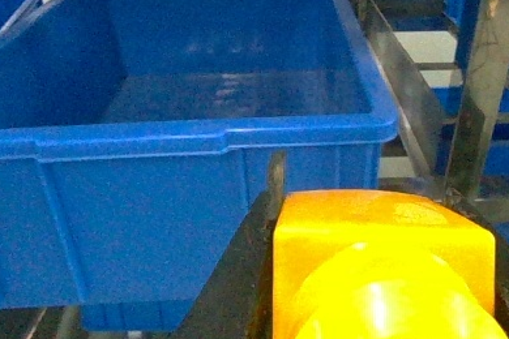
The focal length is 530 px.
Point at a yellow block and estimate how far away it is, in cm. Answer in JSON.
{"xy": [383, 280], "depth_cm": 6.7}
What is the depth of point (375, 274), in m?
0.068
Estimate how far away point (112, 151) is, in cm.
34.3
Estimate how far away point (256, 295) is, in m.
0.068
